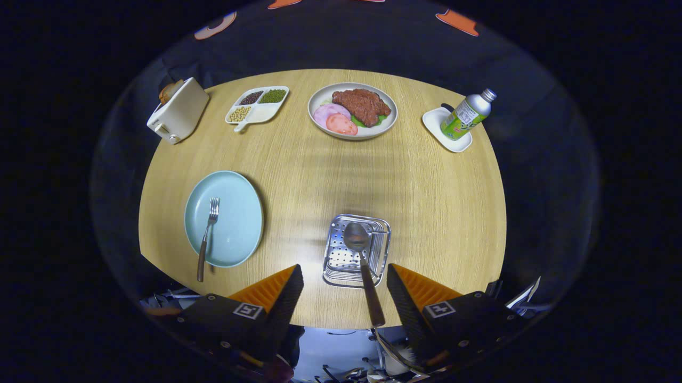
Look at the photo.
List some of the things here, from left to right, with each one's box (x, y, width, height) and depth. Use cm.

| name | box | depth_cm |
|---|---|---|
| light blue plate | [184, 171, 79, 97] | 27.5 |
| fork with wooden handle | [197, 197, 23, 85] | 28.6 |
| white divided dish | [225, 86, 64, 46] | 33.5 |
| white divided dish | [308, 82, 90, 58] | 35.1 |
| metal strainer tray | [322, 214, 69, 74] | 26.3 |
| tomato slice | [326, 113, 32, 23] | 33.0 |
| brown meat patty | [332, 89, 59, 38] | 32.7 |
| white divided dish | [422, 107, 51, 46] | 35.4 |
| green bottle | [441, 89, 56, 51] | 22.0 |

